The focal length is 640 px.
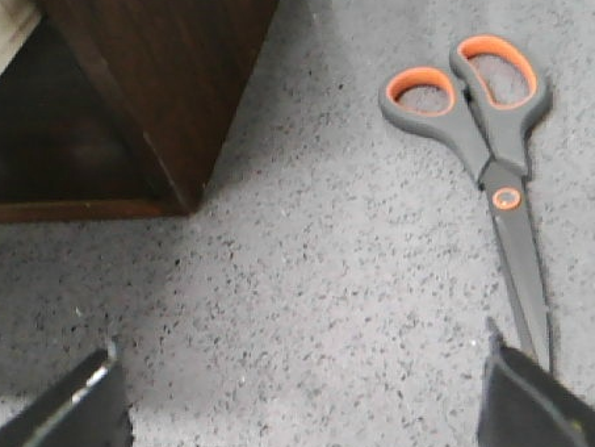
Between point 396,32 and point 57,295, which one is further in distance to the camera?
point 396,32

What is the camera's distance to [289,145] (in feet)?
1.123

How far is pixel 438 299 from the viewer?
25.4cm

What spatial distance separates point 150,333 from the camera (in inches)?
11.19

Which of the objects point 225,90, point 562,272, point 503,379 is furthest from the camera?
point 225,90

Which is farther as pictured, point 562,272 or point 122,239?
point 122,239

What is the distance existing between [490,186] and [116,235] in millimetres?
186

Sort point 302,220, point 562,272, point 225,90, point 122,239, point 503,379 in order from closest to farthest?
point 503,379, point 562,272, point 302,220, point 122,239, point 225,90

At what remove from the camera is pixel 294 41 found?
0.408m

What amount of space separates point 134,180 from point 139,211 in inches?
0.87

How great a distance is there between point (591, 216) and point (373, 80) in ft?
0.483

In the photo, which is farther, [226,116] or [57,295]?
[226,116]

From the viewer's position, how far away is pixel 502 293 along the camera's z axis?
0.248 meters

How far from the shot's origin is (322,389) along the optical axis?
9.54 inches

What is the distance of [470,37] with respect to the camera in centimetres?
34.3

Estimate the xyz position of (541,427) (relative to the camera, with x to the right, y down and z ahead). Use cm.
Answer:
(3.4, 2.8, 9.0)

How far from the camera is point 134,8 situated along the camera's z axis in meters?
0.282

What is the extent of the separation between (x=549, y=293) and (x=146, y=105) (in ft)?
0.611

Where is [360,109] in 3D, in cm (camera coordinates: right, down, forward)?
(3.4, -6.1, 34.6)

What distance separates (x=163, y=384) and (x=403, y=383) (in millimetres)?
98

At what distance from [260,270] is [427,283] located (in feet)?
0.248

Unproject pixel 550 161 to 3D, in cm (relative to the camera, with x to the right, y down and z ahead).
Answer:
(11.2, -2.8, 28.5)

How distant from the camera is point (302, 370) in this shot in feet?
0.821
